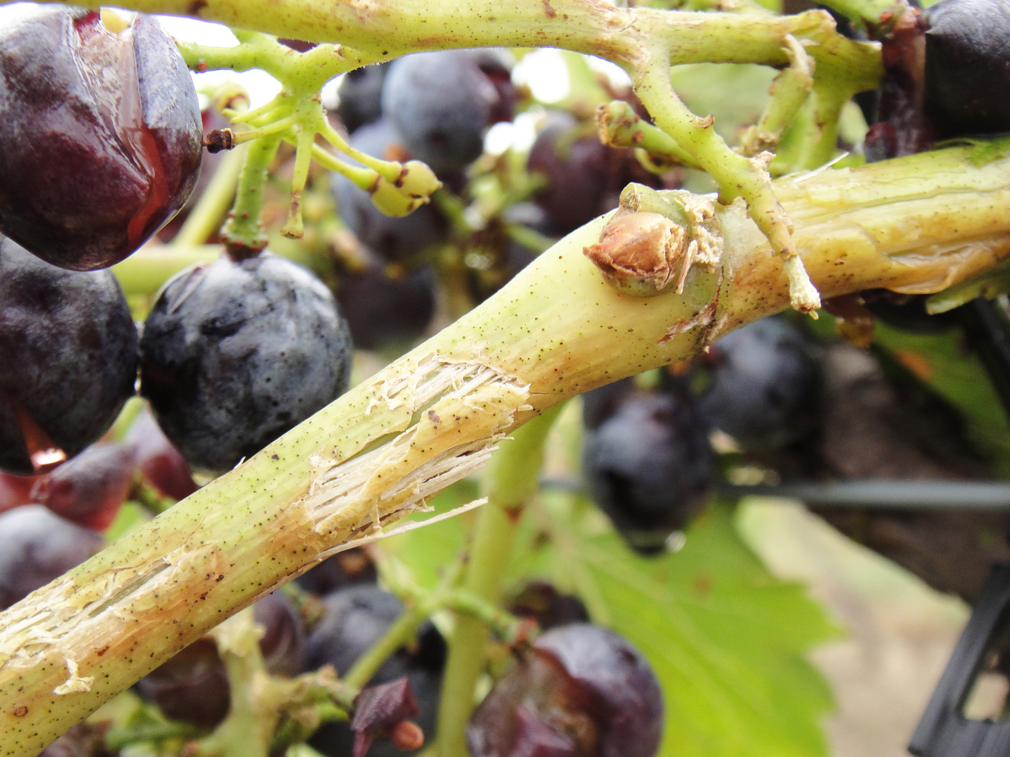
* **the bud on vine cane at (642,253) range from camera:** 0.090 meters
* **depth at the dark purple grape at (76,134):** 0.092 meters
